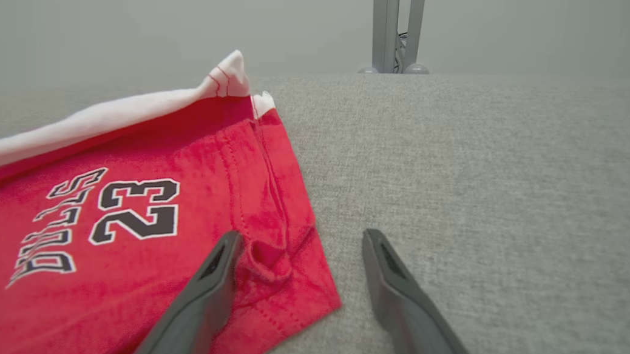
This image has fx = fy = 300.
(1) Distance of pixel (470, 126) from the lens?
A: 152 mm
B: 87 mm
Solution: A
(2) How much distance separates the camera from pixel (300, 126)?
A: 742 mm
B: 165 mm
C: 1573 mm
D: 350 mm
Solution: B
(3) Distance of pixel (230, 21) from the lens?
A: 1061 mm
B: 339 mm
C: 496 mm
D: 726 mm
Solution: C
